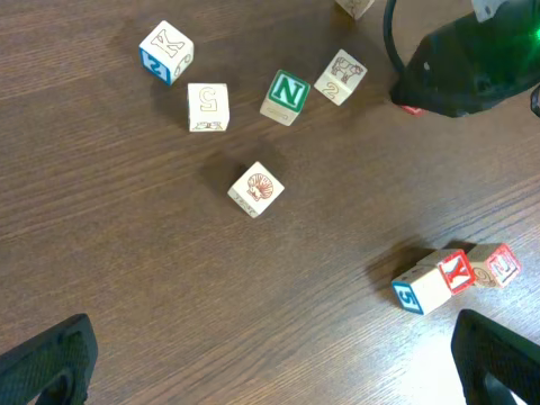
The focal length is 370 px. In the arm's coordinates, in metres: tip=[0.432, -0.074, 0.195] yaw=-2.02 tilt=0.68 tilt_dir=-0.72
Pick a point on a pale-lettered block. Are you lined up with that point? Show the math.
Pale-lettered block: pixel (257, 189)
Going straight down, the gripper lands at: (219, 292)
Error right in the picture ≈ 0.023 m
Error up in the picture ≈ 0.078 m
Picture right, in the arm's axes = (cos(yaw), sin(yaw)) = (cos(-2.02), sin(-2.02)) = (-0.434, -0.901)
Picture up, in the arm's axes = (-sin(yaw), cos(yaw)) = (0.901, -0.434)
Move = error right × picture right + error up × picture up = 0.023 × (-0.434, -0.901) + 0.078 × (0.901, -0.434) = (0.060, -0.055) m
Target = tip + move = (0.432, -0.074) + (0.060, -0.055) = (0.492, -0.129) m
Length of the move = √(0.060² + (-0.055)²) = 0.081 m
Lined up (within 0.02 m)? 0.081 ≥ 0.02, so no
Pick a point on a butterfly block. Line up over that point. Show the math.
Butterfly block: pixel (447, 259)
Going straight down, the gripper lands at: (219, 292)
Error right in the picture ≈ 0.190 m
Error up in the picture ≈ 0.028 m
Picture right, in the arm's axes = (cos(yaw), sin(yaw)) = (cos(-2.02), sin(-2.02)) = (-0.434, -0.901)
Picture up, in the arm's axes = (-sin(yaw), cos(yaw)) = (0.901, -0.434)
Move = error right × picture right + error up × picture up = 0.190 × (-0.434, -0.901) + 0.028 × (0.901, -0.434) = (-0.057, -0.183) m
Target = tip + move = (0.432, -0.074) + (-0.057, -0.183) = (0.375, -0.257) m
Length of the move = √((-0.057)² + (-0.183)²) = 0.192 m
Lined up already (within 0.02 m)? 0.192 ≥ 0.02, so no
